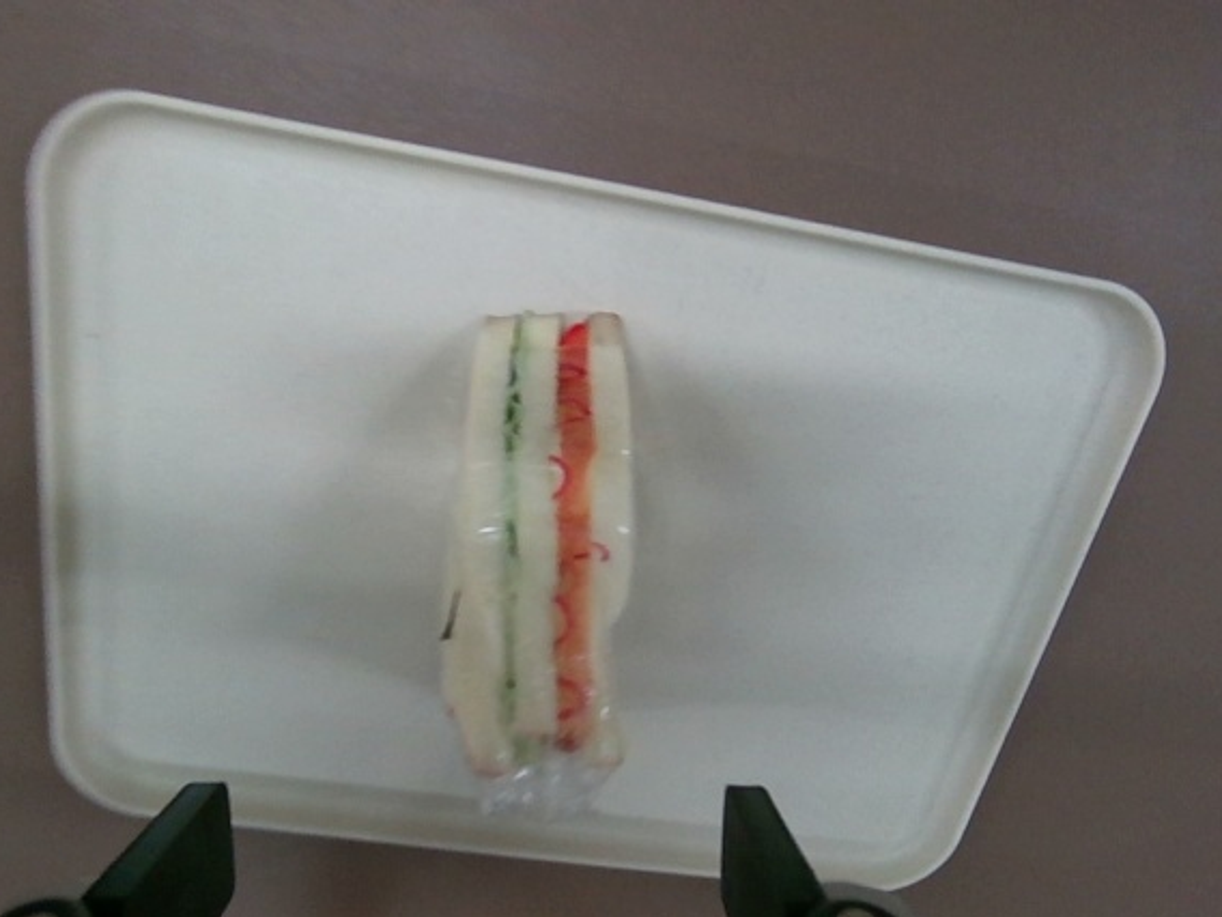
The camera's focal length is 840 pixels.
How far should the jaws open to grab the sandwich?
Around 0.054 metres

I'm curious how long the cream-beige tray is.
Around 0.389 metres

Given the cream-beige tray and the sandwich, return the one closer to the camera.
The sandwich

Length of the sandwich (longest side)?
Around 0.156 metres

